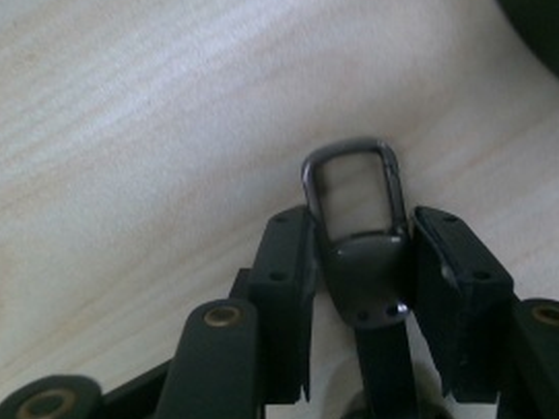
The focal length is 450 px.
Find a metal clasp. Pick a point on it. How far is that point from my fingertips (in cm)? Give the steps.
Where the fingertips would meet: at (358, 244), depth ≈ 11.4 cm
Metal clasp: at (366, 259), depth ≈ 8.7 cm
Ahead = object depth - fingertip depth = 8.7 - 11.4 = -2.7 cm
Right of the fingertips ≈ -0.1 cm
Down from the fingertips ≈ 0.1 cm
Total distance = √(ahead² + right² + down²) = √((-2.7)² + (-0.1)² + 0.1²) = 2.7 cm
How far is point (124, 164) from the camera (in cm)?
10.2
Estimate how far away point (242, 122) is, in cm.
10.0
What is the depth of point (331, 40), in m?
0.10
